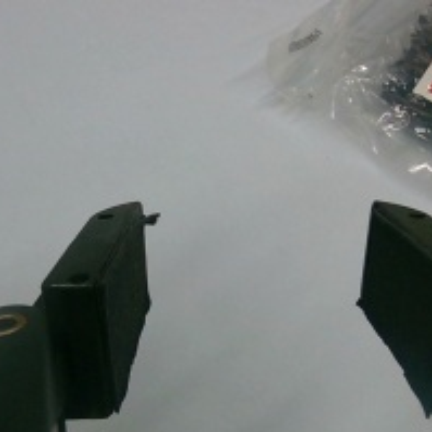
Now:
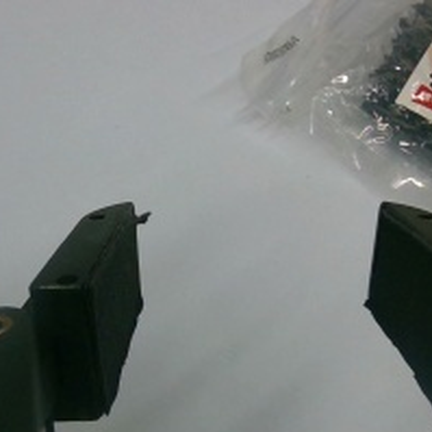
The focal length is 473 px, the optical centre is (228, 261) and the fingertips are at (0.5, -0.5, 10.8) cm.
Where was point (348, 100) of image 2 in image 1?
[368, 88]
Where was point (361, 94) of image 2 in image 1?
[380, 83]
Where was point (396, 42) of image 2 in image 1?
[415, 36]
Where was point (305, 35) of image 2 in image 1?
[327, 28]
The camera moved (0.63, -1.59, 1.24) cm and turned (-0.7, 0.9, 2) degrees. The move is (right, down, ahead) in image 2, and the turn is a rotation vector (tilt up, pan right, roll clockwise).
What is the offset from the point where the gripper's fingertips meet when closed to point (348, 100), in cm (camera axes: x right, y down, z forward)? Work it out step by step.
Match in image 1: (368, 88)
Lens distortion: small
Without the rotation = (368, 88) rotated by (0.7, -0.9, -2) degrees = (354, 78)
Shift in y = 78 - 100 = -22 px
Pixels from centre = 78 - 261 = -183 px
Depth = (focal length * move down - pixels from centre * move ahead) / shift = (473 * (-1.59) - (-183) * 1.24) / (-22) = (-752.07 - (-226.92)) / (-22) = -525.15 / (-22) = 23.9 cm
Right of the camera = (x - centre x) * depth / focal length = (348 - 228) * 23.9 / 473 = 6.1 cm
Down from the camera = (y - centre y) * depth / focal length = (100 - 261) * 23.9 / 473 = -8.1 cm
From the fingertips = (right, down, depth) - fingertips = (6.1, -8.1, 23.9) - (0.5, -0.5, 10.8) = (5.6, -7.6, 13.1) cm
Between the fingers? no
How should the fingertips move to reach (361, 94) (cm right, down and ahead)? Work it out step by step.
Match in image 1: (380, 83)
Lens distortion: small
Without the rotation = (380, 83) rotated by (0.7, -0.9, -2) degrees = (366, 72)
Shift in y = 72 - 94 = -22 px
Pixels from centre = 72 - 261 = -189 px
Depth = (focal length * move down - pixels from centre * move ahead) / shift = (473 * (-1.59) - (-189) * 1.24) / (-22) = (-752.07 - (-234.36)) / (-22) = -517.71 / (-22) = 23.5 cm
Right of the camera = (x - centre x) * depth / focal length = (361 - 228) * 23.5 / 473 = 6.6 cm
Down from the camera = (y - centre y) * depth / focal length = (94 - 261) * 23.5 / 473 = -8.3 cm
From the fingertips = (right, down, depth) - fingertips = (6.6, -8.3, 23.5) - (0.5, -0.5, 10.8) = (6.1, -7.8, 12.7) cm
Between the fingers? no
